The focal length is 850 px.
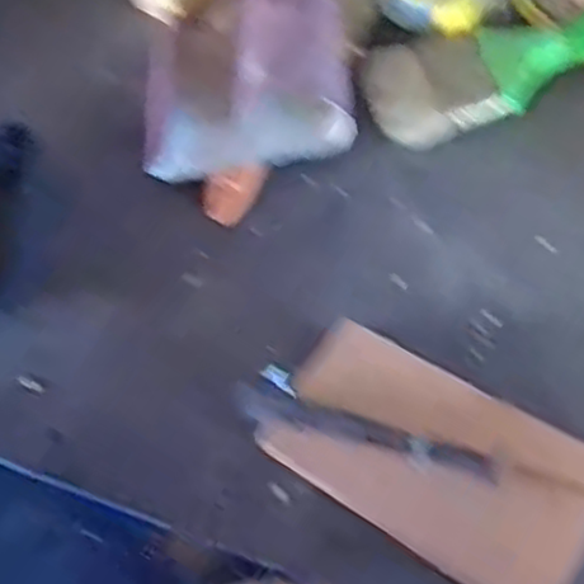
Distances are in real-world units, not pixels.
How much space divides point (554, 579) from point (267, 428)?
127mm

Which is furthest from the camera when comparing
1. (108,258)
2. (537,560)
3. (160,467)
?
(108,258)

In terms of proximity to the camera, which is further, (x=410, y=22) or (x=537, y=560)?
(x=410, y=22)

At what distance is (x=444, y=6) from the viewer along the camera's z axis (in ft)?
1.548

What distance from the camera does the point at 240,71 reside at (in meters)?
0.444

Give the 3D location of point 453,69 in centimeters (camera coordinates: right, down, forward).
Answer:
(8.9, -12.2, 45.3)

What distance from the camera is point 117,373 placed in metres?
0.405

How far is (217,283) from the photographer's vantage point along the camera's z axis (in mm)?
422

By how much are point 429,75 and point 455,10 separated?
50 millimetres

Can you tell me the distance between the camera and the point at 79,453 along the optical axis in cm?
39.2

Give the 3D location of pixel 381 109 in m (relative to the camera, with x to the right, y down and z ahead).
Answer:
(0.048, -0.097, 0.447)

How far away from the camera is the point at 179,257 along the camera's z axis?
430 millimetres

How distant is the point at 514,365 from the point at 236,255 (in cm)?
14.5

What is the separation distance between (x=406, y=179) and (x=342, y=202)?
0.117ft

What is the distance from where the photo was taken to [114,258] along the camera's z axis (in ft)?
1.419

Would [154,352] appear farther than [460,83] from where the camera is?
No

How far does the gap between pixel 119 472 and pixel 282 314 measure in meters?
0.099

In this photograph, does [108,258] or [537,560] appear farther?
[108,258]

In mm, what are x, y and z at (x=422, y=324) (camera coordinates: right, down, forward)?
(62, 15, 400)

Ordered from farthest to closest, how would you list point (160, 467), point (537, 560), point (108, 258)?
1. point (108, 258)
2. point (160, 467)
3. point (537, 560)

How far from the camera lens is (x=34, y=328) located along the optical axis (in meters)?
0.423

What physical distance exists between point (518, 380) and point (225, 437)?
0.438 feet

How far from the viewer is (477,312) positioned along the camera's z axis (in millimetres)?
399
